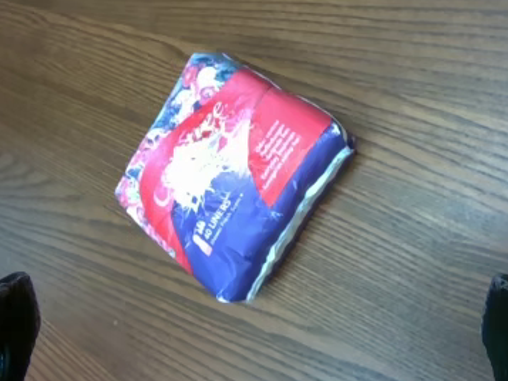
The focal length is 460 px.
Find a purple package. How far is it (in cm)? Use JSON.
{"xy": [244, 152], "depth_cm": 28.4}
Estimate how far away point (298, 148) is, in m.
0.272
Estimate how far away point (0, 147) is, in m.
0.507
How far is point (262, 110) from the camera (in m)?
0.286
